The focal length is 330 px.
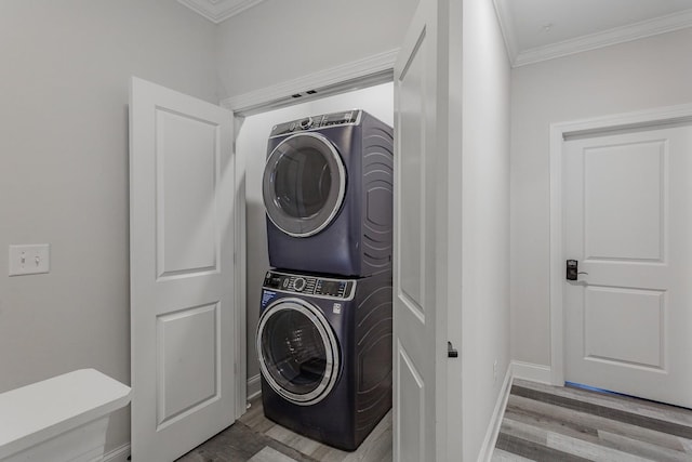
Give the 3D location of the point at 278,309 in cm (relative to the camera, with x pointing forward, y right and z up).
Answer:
(196, -40, -46)

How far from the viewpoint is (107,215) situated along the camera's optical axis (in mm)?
1651

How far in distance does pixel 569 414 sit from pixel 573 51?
2600mm

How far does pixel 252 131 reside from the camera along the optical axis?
8.47 feet

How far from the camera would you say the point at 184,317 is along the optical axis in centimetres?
181

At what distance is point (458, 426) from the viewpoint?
838 mm

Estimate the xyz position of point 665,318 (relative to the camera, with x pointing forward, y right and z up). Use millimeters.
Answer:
(2354, 2245, -615)

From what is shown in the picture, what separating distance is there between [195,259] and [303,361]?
0.90m

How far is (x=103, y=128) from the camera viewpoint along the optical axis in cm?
163

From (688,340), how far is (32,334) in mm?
3772

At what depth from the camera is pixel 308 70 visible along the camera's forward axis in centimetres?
180

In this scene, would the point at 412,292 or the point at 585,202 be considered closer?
the point at 412,292

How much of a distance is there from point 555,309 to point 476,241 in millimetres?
1670

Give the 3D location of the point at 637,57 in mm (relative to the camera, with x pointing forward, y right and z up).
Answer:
(2344, 2039, 1210)

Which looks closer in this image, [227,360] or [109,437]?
[109,437]

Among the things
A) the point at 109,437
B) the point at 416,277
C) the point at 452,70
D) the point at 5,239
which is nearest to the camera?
the point at 452,70

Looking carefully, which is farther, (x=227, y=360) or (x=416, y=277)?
(x=227, y=360)

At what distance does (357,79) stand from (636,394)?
116 inches

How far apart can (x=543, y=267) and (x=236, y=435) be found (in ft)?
8.21

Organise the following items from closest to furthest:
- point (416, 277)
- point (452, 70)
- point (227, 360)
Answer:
point (452, 70)
point (416, 277)
point (227, 360)

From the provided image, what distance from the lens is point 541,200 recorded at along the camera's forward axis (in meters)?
2.67

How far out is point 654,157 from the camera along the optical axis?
2377 millimetres

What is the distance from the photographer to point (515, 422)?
7.00 ft
